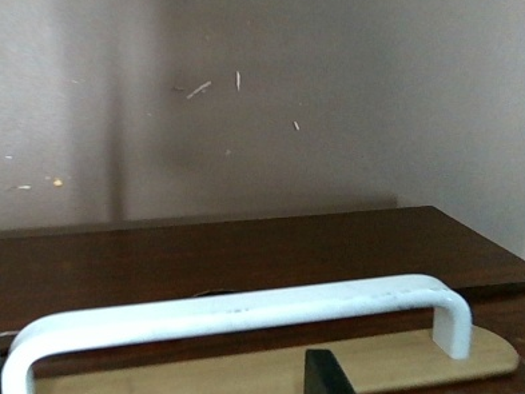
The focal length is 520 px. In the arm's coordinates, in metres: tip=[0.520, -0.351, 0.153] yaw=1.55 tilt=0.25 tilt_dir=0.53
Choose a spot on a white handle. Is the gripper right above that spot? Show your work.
White handle: at (106, 327)
Going straight down, the gripper lands at: (151, 345)
Error right in the picture ≈ -0.015 m
Error up in the picture ≈ 0.008 m
Picture right, in the arm's axes = (cos(yaw), sin(yaw)) = (cos(1.55), sin(1.55)) = (0.021, 1.000)
Picture up, in the arm's axes = (-sin(yaw), cos(yaw)) = (-1.000, 0.021)
Move = error right × picture right + error up × picture up = -0.015 × (0.021, 1.000) + 0.008 × (-1.000, 0.021) = (-0.008, -0.015) m
Target = tip + move = (0.520, -0.351) + (-0.008, -0.015) = (0.512, -0.366) m
Distance to move = √((-0.008)² + (-0.015)²) = 0.017 m
Lined up (within 0.02 m)? 0.017 < 0.02, so yes
